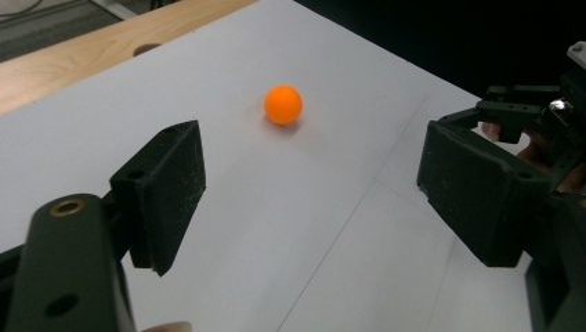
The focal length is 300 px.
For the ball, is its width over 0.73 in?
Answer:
yes
